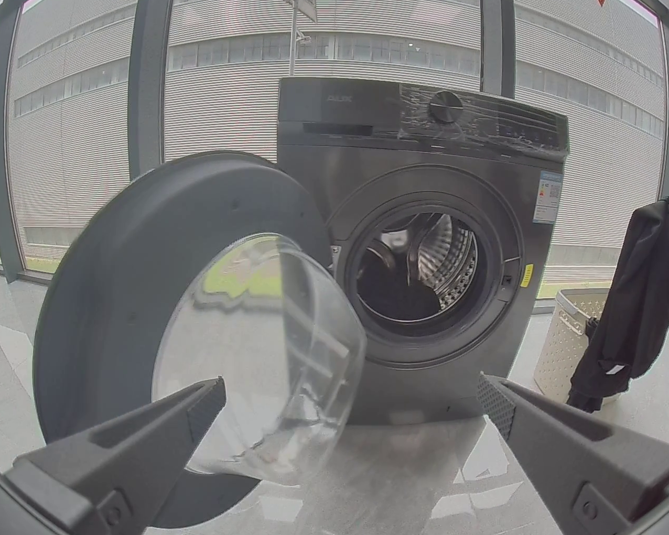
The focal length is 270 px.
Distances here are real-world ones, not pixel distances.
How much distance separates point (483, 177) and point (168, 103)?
1.278 meters

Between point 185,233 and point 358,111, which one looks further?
point 358,111

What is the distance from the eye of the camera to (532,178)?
0.448 metres

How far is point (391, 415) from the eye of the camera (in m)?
0.691

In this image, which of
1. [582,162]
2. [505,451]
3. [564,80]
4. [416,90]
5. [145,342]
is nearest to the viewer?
[145,342]

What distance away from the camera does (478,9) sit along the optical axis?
0.779m

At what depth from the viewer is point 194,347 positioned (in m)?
0.215

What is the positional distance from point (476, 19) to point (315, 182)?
1165mm

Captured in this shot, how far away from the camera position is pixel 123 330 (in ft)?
0.508

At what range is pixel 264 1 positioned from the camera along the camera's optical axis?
2.658ft

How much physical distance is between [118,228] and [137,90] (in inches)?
45.91

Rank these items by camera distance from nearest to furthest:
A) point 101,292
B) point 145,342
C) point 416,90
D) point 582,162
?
point 101,292, point 145,342, point 416,90, point 582,162

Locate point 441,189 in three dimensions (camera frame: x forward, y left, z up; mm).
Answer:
(470, -199, 143)

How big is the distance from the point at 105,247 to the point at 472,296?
0.645 m

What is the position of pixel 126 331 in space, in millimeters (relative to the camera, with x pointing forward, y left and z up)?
(157, 140, -46)

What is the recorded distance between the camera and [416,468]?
59.3cm

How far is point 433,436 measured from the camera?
0.678 m

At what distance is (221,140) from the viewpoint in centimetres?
103.6

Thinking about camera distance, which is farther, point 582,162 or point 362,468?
point 582,162

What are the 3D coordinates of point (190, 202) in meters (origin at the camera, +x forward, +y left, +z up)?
(0.191, 0.111, 0.048)

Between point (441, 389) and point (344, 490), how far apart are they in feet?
1.134

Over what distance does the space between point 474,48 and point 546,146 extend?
836 mm
